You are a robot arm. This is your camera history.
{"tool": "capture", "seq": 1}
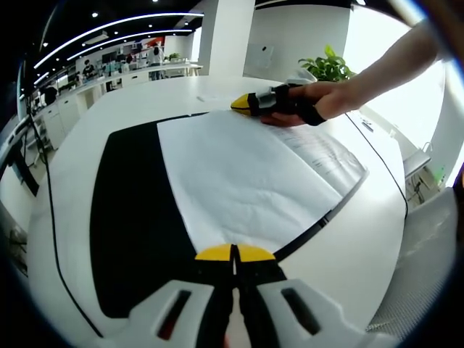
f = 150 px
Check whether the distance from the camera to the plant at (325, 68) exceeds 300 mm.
yes
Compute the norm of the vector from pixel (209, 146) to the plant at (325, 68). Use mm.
838
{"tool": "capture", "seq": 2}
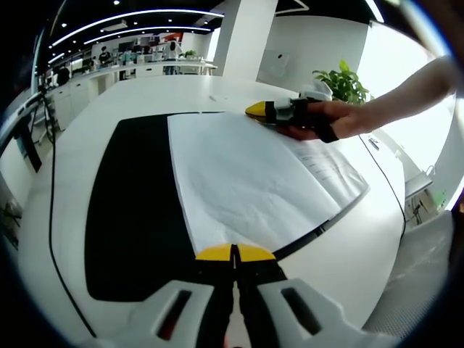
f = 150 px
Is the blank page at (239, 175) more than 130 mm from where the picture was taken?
yes
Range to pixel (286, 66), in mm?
2440
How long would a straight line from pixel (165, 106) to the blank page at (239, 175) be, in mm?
278
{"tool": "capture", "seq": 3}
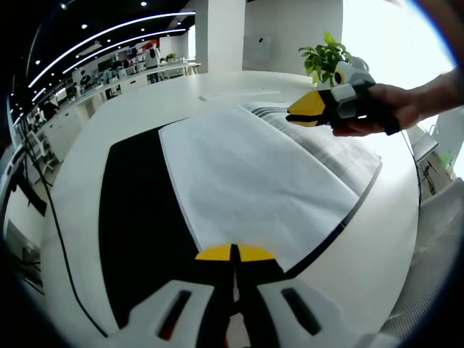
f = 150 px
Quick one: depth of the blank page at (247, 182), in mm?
173
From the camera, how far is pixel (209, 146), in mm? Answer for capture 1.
226
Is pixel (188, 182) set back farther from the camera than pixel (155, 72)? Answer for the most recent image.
no
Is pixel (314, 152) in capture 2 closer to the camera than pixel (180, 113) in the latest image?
yes
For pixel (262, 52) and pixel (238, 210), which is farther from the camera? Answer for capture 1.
pixel (262, 52)
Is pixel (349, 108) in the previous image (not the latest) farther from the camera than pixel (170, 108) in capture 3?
no
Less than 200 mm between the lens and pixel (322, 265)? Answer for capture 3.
yes
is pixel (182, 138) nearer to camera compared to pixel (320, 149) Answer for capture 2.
yes
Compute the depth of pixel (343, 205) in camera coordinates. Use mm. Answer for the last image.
145
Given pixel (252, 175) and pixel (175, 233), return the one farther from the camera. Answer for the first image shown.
pixel (252, 175)
